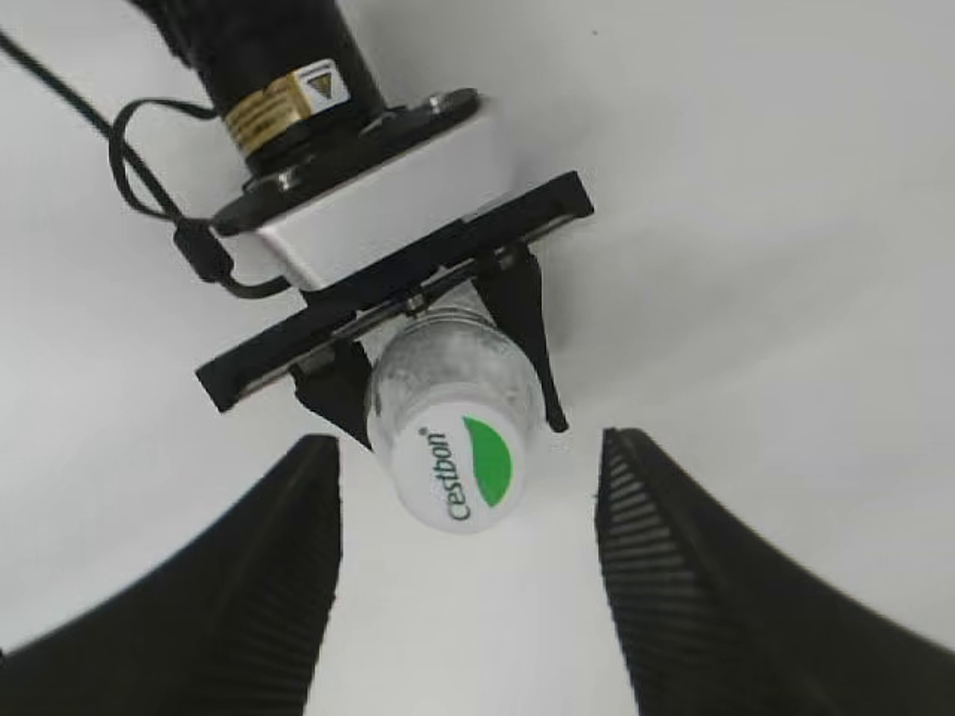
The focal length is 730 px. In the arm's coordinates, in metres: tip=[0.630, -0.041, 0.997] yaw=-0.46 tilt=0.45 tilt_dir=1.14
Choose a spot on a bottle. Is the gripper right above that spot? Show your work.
Bottle: pixel (455, 396)
Where the gripper would land: (473, 456)
Error right in the image ≈ -0.004 m
Error up in the image ≈ 0.013 m
Image right, in the arm's axes = (cos(yaw), sin(yaw)) = (cos(-0.46), sin(-0.46)) = (0.896, -0.444)
Image up, in the arm's axes = (-sin(yaw), cos(yaw)) = (0.444, 0.896)
Move = error right * image right + error up * image up = -0.004 * (0.896, -0.444) + 0.013 * (0.444, 0.896) = (0.002, 0.013) m
Goal = tip + move = (0.630, -0.041) + (0.002, 0.013) = (0.632, -0.028) m
Length of the move = sqrt(0.002^2 + 0.013^2) = 0.013 m
Lined up (within 0.02 m)? 0.013 < 0.02, so yes
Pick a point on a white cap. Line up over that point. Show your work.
White cap: pixel (458, 454)
Where the gripper would land: (473, 456)
Error right in the image ≈ -0.004 m
Error up in the image ≈ 0.000 m
Image right, in the arm's axes = (cos(yaw), sin(yaw)) = (cos(-0.46), sin(-0.46)) = (0.896, -0.444)
Image up, in the arm's axes = (-sin(yaw), cos(yaw)) = (0.444, 0.896)
Move = error right * image right + error up * image up = -0.004 * (0.896, -0.444) + 0.000 * (0.444, 0.896) = (-0.004, 0.002) m
Goal = tip + move = (0.630, -0.041) + (-0.004, 0.002) = (0.626, -0.039) m
Length of the move = sqrt((-0.004)^2 + 0.002^2) = 0.004 m
Lined up already (within 0.02 m)? 0.004 < 0.02, so yes
